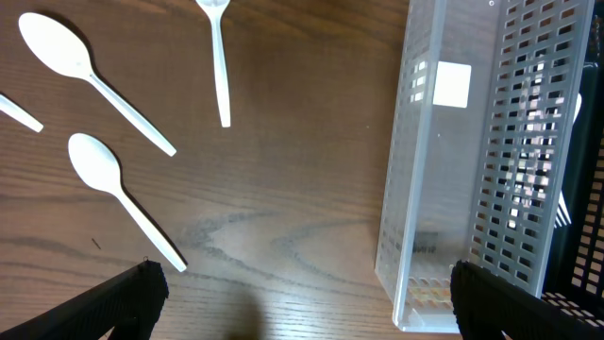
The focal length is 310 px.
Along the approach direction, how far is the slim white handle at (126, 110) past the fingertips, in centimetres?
21.8 cm
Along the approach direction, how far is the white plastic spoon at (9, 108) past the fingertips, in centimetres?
20.6 cm
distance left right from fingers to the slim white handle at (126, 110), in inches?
left: 6.7 in
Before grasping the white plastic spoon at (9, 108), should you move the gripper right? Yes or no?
no
